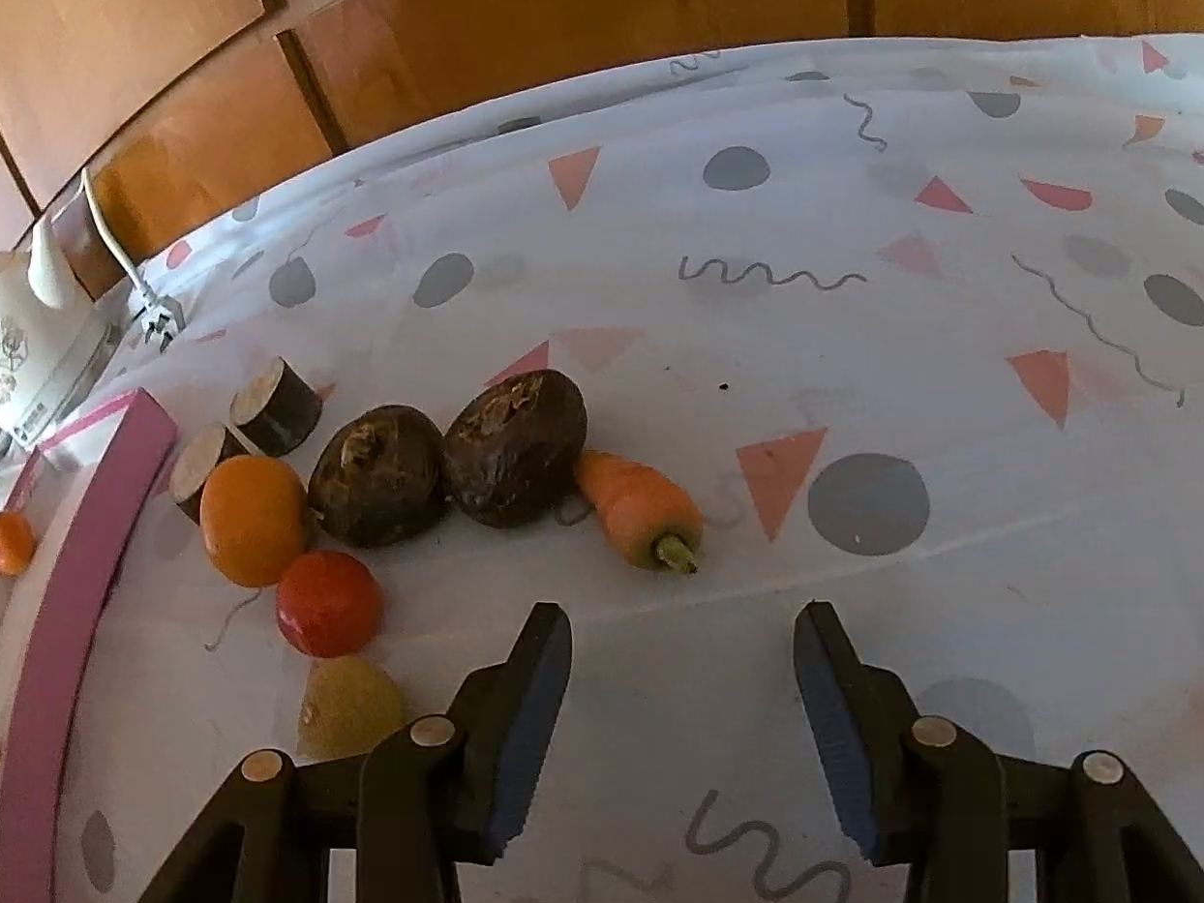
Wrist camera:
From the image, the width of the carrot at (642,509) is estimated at 2 centimetres.
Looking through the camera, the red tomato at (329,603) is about 12 centimetres away.
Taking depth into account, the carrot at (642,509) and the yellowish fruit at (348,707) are 8 centimetres apart.
